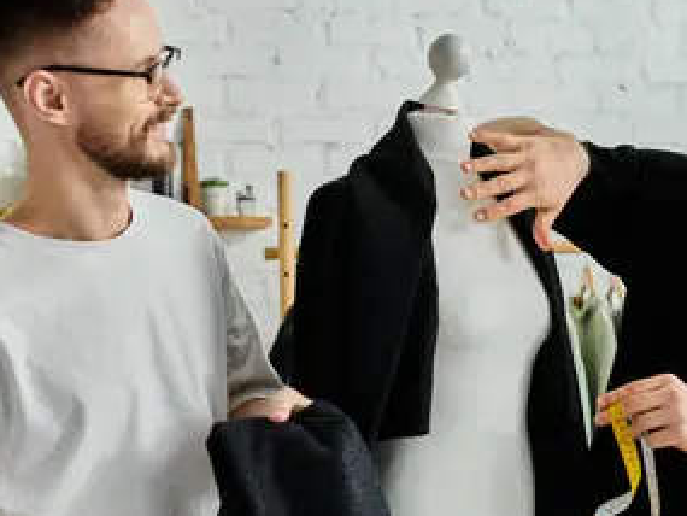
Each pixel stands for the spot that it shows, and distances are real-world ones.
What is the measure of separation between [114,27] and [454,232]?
0.49 metres

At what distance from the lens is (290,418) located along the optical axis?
67.9 inches

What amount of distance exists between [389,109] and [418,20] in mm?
268

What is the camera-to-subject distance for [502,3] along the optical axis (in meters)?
4.41

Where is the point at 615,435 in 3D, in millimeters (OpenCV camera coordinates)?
(347, 226, 1908)

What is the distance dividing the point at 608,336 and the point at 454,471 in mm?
1500

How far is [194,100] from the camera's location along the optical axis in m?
4.16

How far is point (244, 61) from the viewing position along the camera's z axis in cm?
419

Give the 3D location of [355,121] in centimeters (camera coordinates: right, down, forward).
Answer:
(3, -38, 426)

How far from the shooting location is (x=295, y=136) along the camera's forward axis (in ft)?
13.8

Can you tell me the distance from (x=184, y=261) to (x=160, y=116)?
0.17m

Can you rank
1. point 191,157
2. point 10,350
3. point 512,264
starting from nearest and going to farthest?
point 10,350
point 512,264
point 191,157

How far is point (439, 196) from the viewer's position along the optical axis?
75.7 inches

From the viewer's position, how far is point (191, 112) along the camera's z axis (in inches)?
162

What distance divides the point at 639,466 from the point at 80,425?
0.70 m

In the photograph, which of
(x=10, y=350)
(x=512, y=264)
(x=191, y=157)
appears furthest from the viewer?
(x=191, y=157)

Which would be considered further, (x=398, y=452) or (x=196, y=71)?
(x=196, y=71)

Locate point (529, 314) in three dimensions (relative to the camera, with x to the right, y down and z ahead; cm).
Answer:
(24, 7, 191)

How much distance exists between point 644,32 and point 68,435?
3234 millimetres

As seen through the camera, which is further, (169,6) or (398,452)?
(169,6)

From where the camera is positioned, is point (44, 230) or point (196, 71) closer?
point (44, 230)

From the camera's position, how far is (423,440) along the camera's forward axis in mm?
1872

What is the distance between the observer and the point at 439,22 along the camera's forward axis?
4.33 meters
